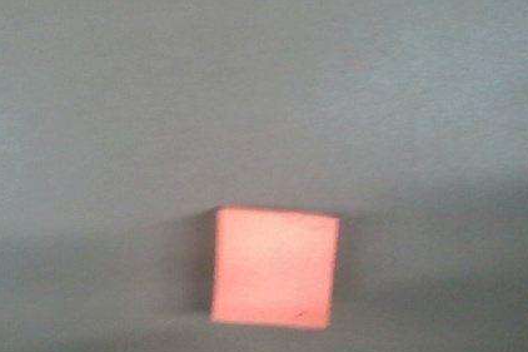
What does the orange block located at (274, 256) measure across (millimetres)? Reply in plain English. The real-world width of the orange block located at (274, 256) is close to 65 millimetres.
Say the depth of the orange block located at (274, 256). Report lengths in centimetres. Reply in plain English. In camera coordinates, the orange block located at (274, 256) has a depth of 26.6 centimetres.
